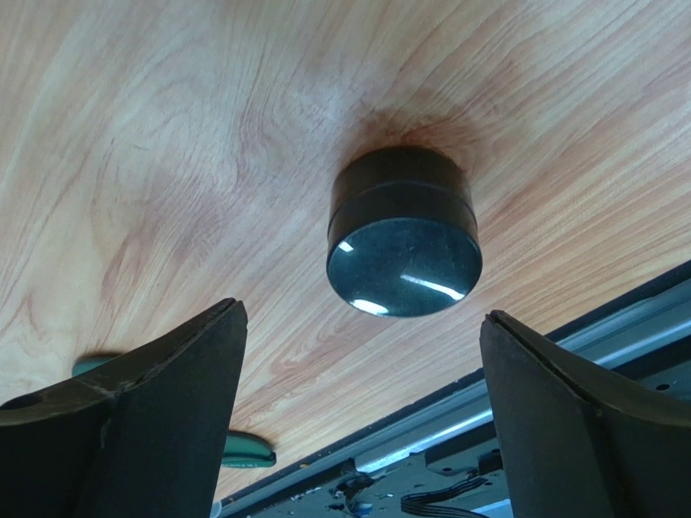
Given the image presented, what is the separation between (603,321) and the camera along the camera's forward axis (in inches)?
8.35

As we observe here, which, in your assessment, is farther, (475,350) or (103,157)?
(475,350)

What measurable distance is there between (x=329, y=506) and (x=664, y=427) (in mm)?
390

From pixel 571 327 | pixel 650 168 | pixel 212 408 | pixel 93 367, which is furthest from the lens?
pixel 93 367

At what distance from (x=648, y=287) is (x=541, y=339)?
0.383 ft

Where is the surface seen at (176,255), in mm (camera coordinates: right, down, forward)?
(-64, -1, 189)

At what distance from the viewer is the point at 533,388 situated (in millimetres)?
99

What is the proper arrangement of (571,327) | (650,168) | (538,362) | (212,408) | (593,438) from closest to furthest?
(593,438) < (538,362) < (212,408) < (650,168) < (571,327)

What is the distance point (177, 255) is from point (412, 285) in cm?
9.5

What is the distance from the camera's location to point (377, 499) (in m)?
0.380

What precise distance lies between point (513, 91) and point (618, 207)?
61mm

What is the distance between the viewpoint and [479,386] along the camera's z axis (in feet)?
0.855

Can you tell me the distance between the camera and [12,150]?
156 mm

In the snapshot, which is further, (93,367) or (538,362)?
(93,367)

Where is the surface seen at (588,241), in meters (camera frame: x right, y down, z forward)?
(0.088, -0.006, 0.173)

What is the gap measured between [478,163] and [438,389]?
0.488 ft

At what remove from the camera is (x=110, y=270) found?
0.645 feet

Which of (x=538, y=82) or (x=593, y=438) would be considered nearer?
(x=593, y=438)

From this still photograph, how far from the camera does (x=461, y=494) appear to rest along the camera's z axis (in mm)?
351

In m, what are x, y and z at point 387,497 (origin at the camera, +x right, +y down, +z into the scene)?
(0.033, 0.185, 0.375)

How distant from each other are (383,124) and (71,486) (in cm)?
11.4

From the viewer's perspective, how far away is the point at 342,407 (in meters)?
0.275

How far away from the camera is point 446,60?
12.8 cm
